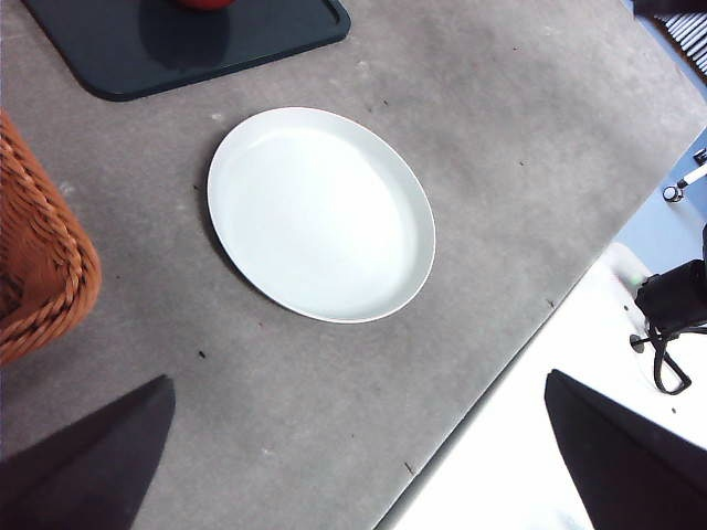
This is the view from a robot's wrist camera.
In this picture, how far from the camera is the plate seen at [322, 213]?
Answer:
15.7 in
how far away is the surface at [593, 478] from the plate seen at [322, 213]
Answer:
12.6 in
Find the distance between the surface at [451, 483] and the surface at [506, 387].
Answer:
3.8 in
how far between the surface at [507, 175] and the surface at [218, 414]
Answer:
14.8 in
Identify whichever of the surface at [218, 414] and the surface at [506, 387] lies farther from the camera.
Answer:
the surface at [506, 387]
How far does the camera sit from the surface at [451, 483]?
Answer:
14.0 in
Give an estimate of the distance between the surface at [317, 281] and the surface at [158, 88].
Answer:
7.4 in
